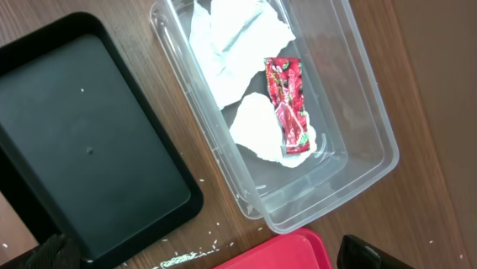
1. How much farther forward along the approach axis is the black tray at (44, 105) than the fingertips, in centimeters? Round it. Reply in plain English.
For the fingertips to be even with the black tray at (44, 105), the arm must advance 25 cm.
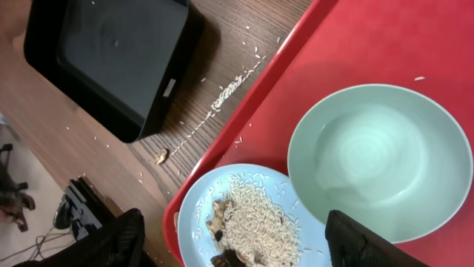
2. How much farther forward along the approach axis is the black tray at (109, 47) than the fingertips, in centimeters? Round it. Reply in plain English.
For the fingertips to be even with the black tray at (109, 47), the arm must advance 29 cm.
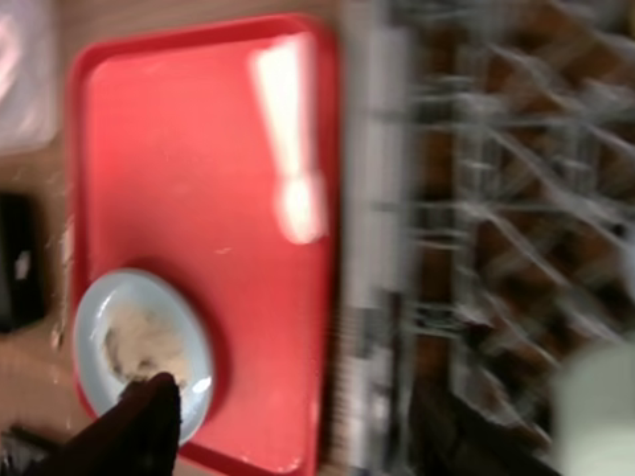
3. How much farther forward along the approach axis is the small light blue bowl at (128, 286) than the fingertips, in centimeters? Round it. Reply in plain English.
For the fingertips to be even with the small light blue bowl at (128, 286), the arm must advance 31 cm.
